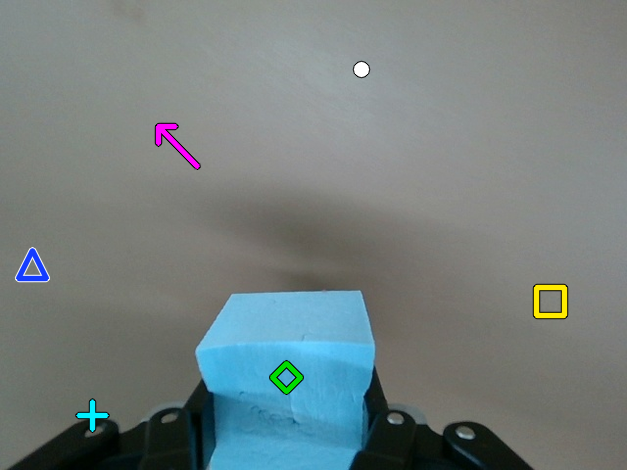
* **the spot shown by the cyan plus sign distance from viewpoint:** 338 mm
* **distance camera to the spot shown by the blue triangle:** 305 mm
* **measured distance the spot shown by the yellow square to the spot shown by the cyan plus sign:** 407 mm
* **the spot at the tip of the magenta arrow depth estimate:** 278 mm
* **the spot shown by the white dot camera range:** 266 mm
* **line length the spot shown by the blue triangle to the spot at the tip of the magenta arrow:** 156 mm
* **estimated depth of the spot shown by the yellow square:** 305 mm
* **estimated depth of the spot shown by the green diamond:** 133 mm
